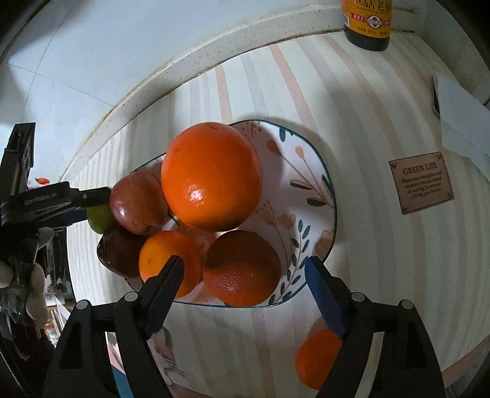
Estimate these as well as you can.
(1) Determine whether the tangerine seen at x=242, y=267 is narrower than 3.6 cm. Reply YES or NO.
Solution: NO
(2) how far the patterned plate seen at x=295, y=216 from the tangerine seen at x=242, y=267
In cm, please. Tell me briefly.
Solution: approx 6.3 cm
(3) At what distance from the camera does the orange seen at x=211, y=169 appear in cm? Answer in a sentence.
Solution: It's roughly 10.5 cm from the lens.
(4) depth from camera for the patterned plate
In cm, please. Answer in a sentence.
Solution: It's 14.9 cm away.
